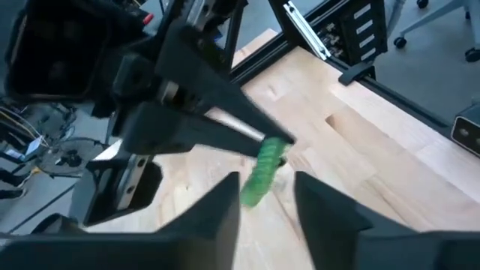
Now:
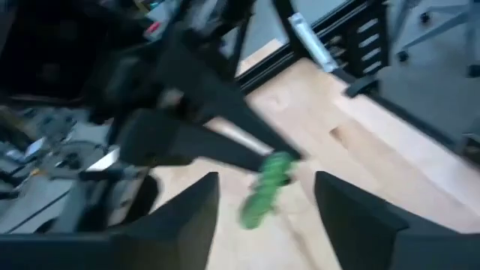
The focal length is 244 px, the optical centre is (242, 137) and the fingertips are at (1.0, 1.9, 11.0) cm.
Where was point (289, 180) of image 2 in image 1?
[282, 162]
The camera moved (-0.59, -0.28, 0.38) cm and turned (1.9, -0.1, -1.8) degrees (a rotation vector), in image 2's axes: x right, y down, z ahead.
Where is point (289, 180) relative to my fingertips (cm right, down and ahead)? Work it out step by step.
Match in image 1: (282, 162)
Lens distortion: small
Corrected for the turn = (282, 162) rotated by (-1.9, 0.1, 1.8) degrees = (282, 171)
Shift in y = 171 - 180 = -9 px, too small to triangulate
Estimated depth ≈ 11.2 cm
Right of the camera = (x - centre x) × depth / focal length = (289 - 242) × 11.2 / 244 = 2.2 cm
Down from the camera = (y - centre y) × depth / focal length = (180 - 137) × 11.2 / 244 = 2.0 cm
Offset = (right, down, depth) - fingertips = (2.2, 2.0, 11.2) - (1.0, 1.9, 11.0) = (1.2, 0.1, 0.2) cm
If I closed now, would that point be between the fingertips? yes
